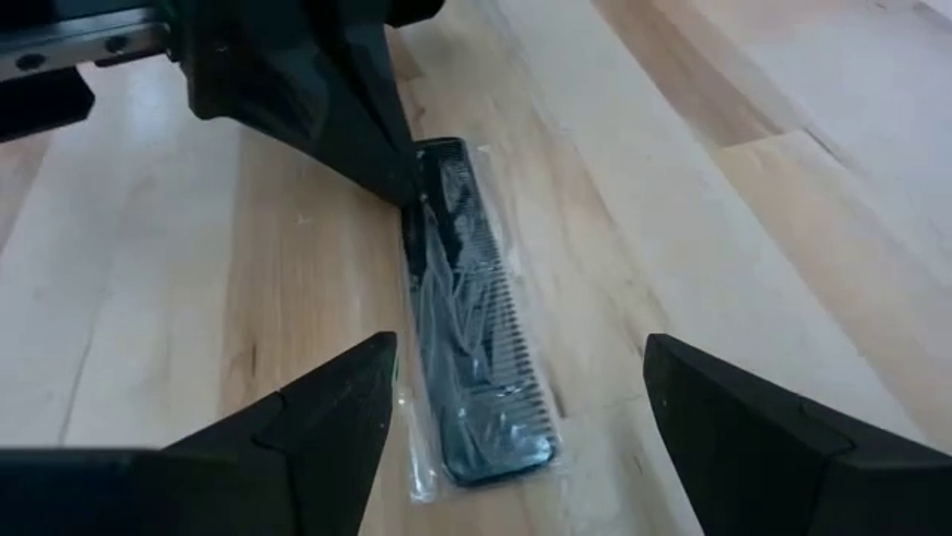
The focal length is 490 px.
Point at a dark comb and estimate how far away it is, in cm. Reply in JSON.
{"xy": [484, 389], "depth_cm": 13.3}
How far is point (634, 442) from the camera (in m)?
0.122
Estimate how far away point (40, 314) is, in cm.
16.4
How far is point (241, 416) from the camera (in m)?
0.067
